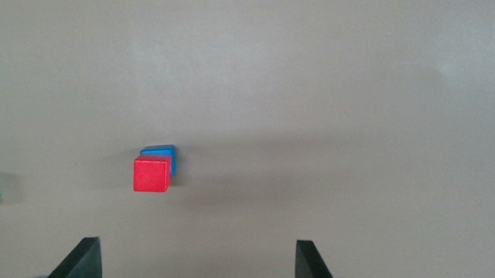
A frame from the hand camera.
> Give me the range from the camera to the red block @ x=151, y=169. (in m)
0.489 metres
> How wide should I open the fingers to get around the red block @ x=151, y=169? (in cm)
5.3 centimetres
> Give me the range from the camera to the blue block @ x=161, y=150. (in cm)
54.1 centimetres
